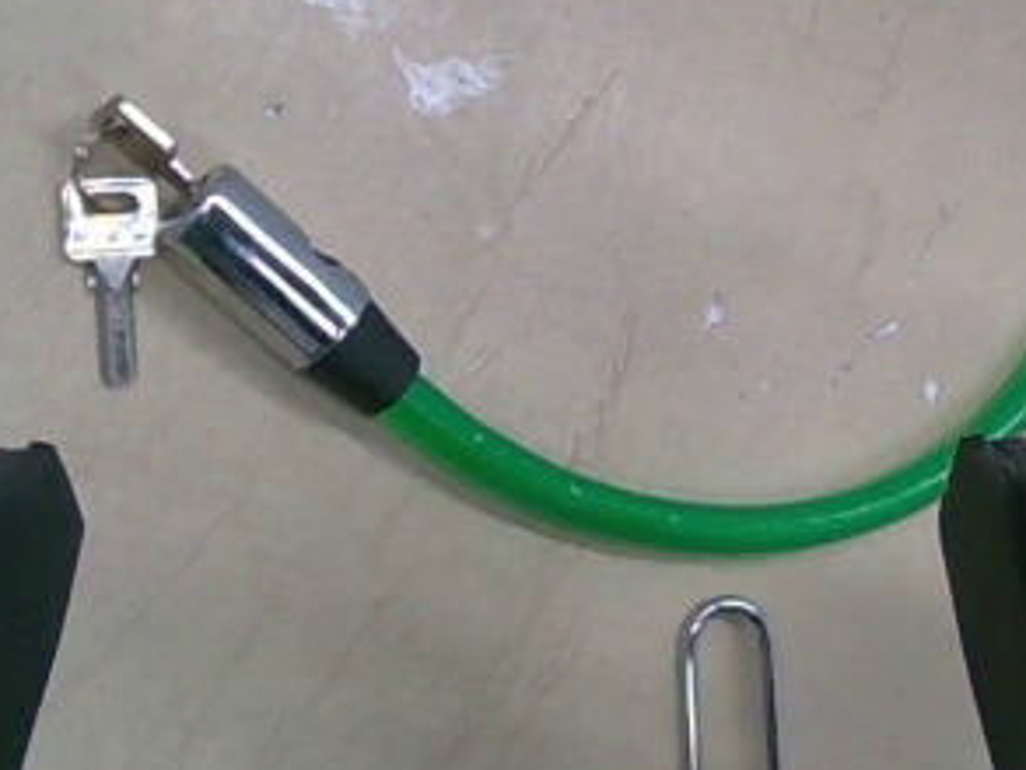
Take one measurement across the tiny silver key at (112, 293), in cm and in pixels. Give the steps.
Real size ≈ 4.2 cm
Opposite edges: (112, 176), (112, 386)
Size in the image = 386 - 176 = 210 px
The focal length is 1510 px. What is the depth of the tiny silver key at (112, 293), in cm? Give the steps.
Distance = focal length · real size / size in the image = 1510 · 4.2 / 210 = 30.2 cm
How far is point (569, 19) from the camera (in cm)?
35.4
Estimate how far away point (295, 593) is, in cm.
31.2
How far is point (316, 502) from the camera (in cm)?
31.6
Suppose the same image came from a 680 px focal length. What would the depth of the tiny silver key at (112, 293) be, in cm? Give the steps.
Distance = focal length · real size / size in the image = 680 · 4.2 / 210 = 13.6 cm
